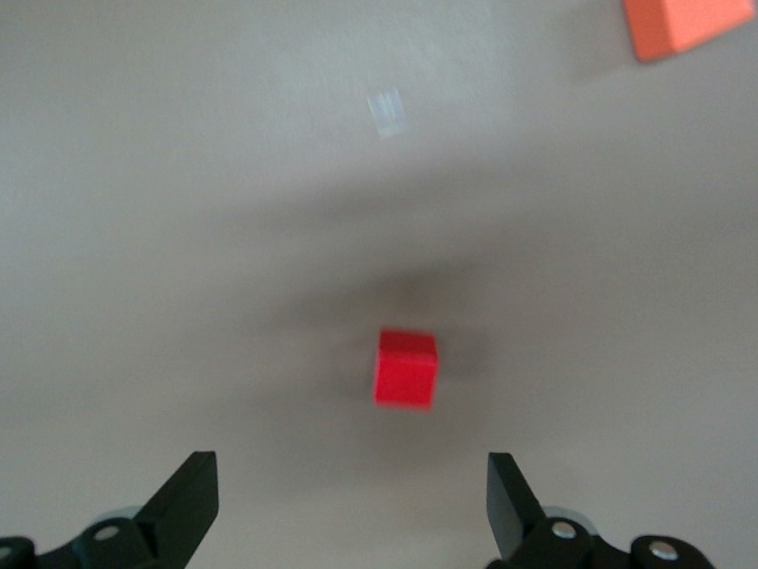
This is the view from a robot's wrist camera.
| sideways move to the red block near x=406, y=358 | 29 mm right. |
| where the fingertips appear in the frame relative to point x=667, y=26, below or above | Below. |
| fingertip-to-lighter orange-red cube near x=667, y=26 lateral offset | 195 mm right. |
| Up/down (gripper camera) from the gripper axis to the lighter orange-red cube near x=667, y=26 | Up. |
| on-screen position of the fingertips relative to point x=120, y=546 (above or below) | Above. |
